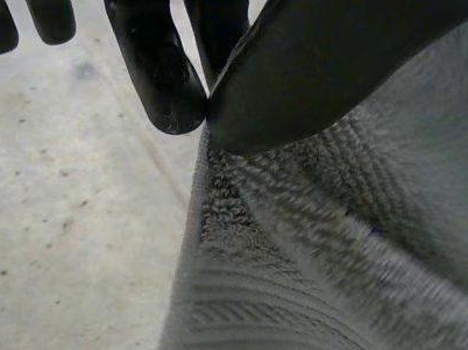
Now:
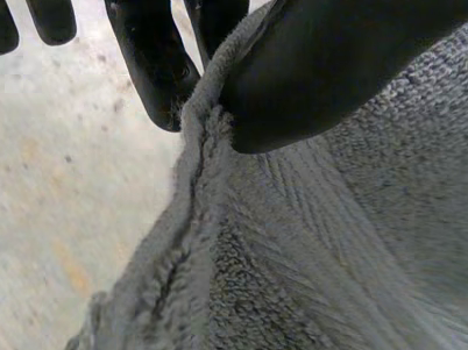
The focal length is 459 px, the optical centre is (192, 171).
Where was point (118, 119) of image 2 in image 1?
[65, 237]
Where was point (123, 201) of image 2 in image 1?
[49, 328]
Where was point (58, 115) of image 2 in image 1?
[5, 224]
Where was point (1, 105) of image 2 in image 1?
out of view
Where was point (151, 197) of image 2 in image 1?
[80, 327]
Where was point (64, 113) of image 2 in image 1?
[12, 223]
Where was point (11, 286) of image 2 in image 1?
out of view
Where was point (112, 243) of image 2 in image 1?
out of view
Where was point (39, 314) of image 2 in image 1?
out of view
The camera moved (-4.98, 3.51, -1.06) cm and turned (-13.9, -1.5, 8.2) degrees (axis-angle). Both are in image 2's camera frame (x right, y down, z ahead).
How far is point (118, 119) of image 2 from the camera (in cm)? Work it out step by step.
In image 1: (65, 237)
Lens distortion: small
Corrected for the turn = (65, 237) rotated by (13.9, 1.5, -8.2) degrees = (82, 142)
Parallax in x = 82 - 118 = -36 px
Pixels from centre = 82 - 192 = -110 px
Depth = (focal length · move right - pixels from centre · move ahead) / parallax = (459 · (-4.98) - (-110) · (-1.06)) / (-36) = (-2285.82 - 116.6) / (-36) = -2402.42 / (-36) = 66.7 cm
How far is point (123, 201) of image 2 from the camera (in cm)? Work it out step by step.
In image 1: (49, 328)
Lens distortion: small
Corrected for the turn = (49, 328) rotated by (13.9, 1.5, -8.2) degrees = (84, 227)
Parallax in x = 84 - 123 = -39 px
Pixels from centre = 84 - 192 = -108 px
Depth = (focal length · move right - pixels from centre · move ahead) / parallax = (459 · (-4.98) - (-108) · (-1.06)) / (-39) = (-2285.82 - 114.48) / (-39) = -2400.3 / (-39) = 61.5 cm
